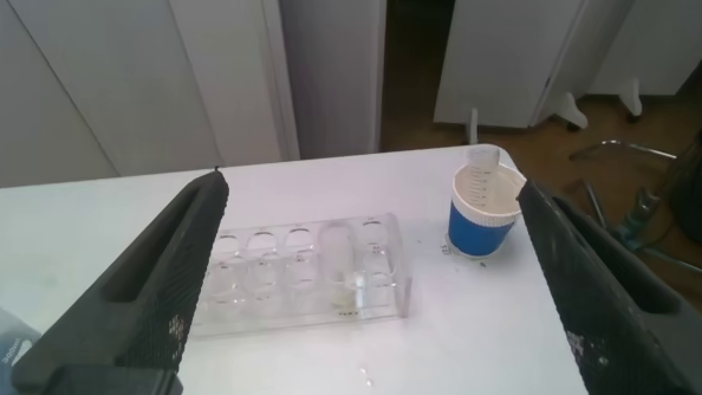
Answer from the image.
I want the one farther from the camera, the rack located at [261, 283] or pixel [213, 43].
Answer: pixel [213, 43]
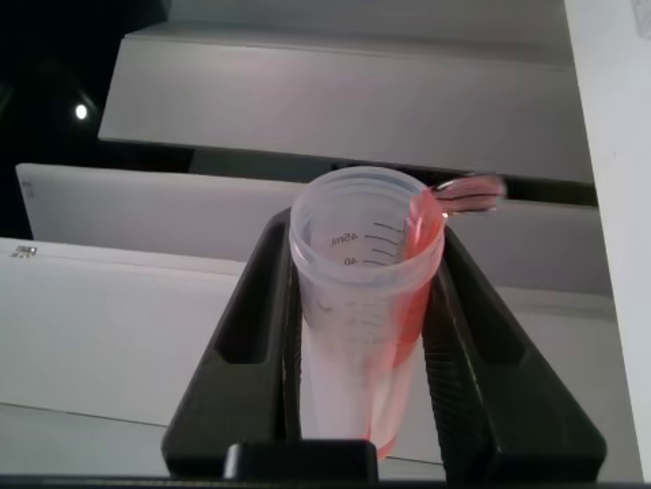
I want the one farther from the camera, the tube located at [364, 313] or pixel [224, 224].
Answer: pixel [224, 224]
